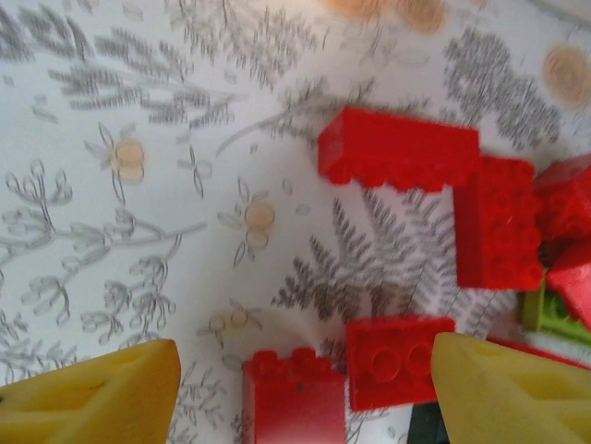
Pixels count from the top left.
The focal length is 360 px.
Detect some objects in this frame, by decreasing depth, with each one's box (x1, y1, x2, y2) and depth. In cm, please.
green toy brick: [522, 278, 591, 346], 18.0 cm
red toy brick: [534, 154, 591, 240], 17.1 cm
red toy brick: [453, 156, 543, 290], 16.1 cm
red toy brick: [346, 316, 455, 412], 14.1 cm
red toy brick: [319, 106, 479, 191], 14.0 cm
red toy brick: [243, 348, 345, 444], 12.1 cm

